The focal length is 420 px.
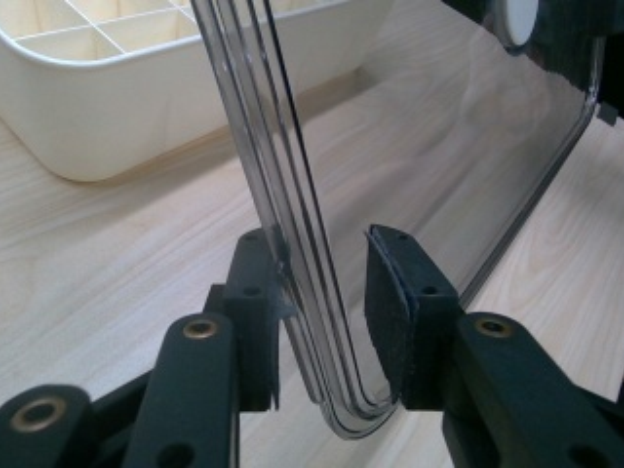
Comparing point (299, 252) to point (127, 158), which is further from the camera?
point (127, 158)

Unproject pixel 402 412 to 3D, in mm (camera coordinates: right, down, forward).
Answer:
(43, 85, 204)

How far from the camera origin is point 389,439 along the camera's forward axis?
0.194 meters

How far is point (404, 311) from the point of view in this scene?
0.079m

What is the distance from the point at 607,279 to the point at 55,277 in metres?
0.351

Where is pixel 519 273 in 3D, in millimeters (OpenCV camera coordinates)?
(136, 26, 288)

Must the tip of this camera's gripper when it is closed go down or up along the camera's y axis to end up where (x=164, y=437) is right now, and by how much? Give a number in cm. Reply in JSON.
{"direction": "down", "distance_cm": 1.6}

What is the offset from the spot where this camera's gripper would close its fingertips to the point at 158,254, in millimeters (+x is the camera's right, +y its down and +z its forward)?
(-79, 3, 94)

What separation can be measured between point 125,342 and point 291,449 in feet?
0.277

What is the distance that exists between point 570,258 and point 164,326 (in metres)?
0.283

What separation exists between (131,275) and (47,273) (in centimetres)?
3.6

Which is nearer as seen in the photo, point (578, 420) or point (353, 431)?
point (578, 420)

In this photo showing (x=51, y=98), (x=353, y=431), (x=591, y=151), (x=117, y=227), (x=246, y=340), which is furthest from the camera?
(x=591, y=151)

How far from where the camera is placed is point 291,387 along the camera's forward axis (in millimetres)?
192

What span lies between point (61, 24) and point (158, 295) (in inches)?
6.83

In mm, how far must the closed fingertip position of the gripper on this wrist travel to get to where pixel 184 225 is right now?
131

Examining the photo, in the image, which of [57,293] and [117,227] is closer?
[57,293]

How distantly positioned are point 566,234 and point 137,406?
0.345 meters

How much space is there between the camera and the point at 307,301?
9.1 centimetres

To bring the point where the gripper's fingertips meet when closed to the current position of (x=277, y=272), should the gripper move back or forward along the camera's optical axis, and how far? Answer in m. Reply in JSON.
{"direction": "back", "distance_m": 0.025}

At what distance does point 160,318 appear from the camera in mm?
190

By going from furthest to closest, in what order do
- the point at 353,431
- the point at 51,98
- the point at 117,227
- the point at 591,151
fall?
1. the point at 591,151
2. the point at 117,227
3. the point at 51,98
4. the point at 353,431

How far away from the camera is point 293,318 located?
0.093 metres

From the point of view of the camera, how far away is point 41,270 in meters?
0.184

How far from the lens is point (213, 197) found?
24.1 centimetres

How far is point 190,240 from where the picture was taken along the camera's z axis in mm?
219

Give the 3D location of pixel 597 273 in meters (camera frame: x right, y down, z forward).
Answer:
(0.203, 0.028, 0.314)
